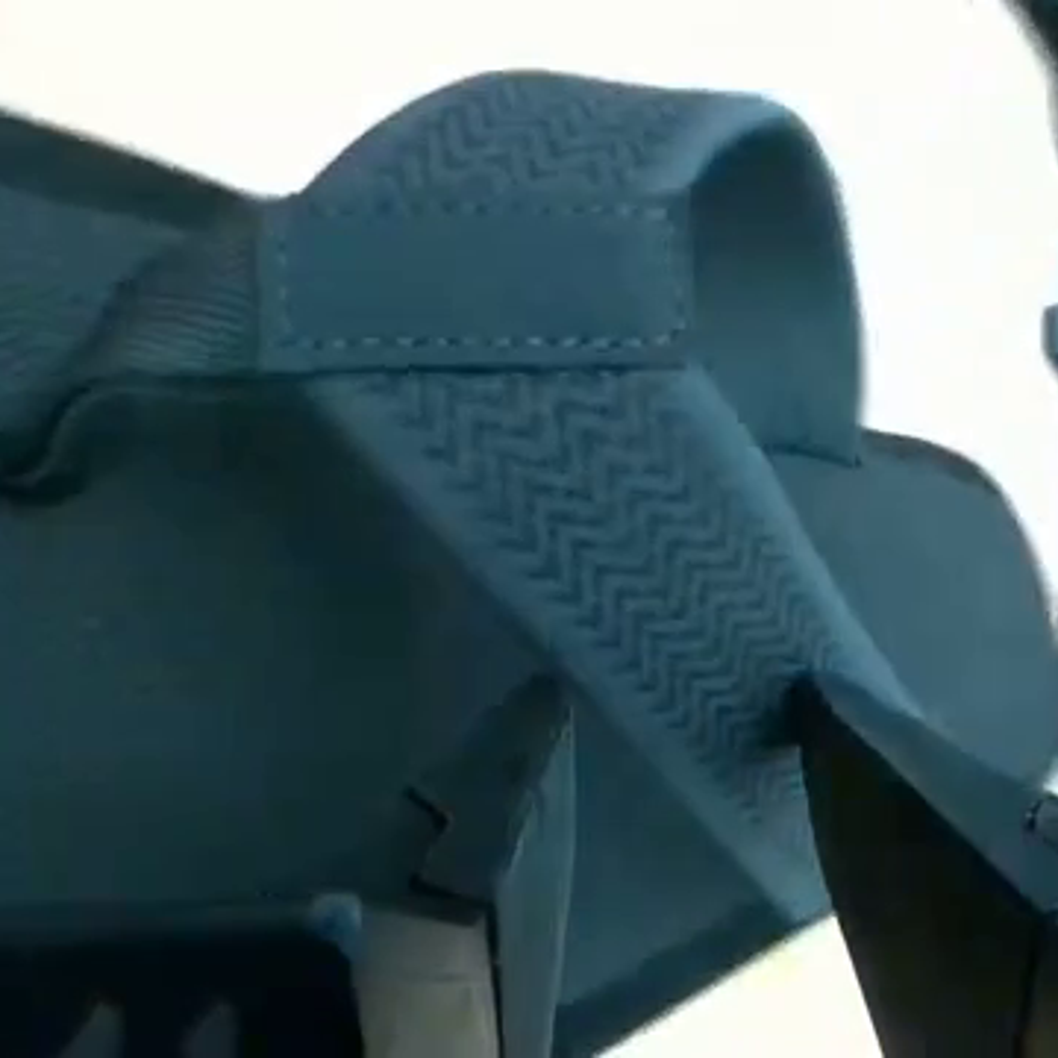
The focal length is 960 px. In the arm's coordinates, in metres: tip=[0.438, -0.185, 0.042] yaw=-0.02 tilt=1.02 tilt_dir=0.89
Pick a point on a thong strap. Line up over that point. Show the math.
Thong strap: pixel (668, 692)
Where the gripper would land: (691, 705)
Gap right in the picture ≈ -0.009 m
Gap up in the picture ≈ 0.000 m
Picture right, in the arm's axes = (cos(yaw), sin(yaw)) = (cos(-0.02), sin(-0.02)) = (1.000, -0.020)
Picture up, in the arm's axes = (-sin(yaw), cos(yaw)) = (0.020, 1.000)
Move = gap right × picture right + gap up × picture up = -0.009 × (1.000, -0.020) + 0.000 × (0.020, 1.000) = (-0.009, 0.000) m
Goal = tip + move = (0.438, -0.185) + (-0.009, 0.000) = (0.429, -0.185) m
Distance to move = √((-0.009)² + 0.000²) = 0.009 m
Lined up before the move (within 0.02 m)? 0.009 < 0.02, so yes
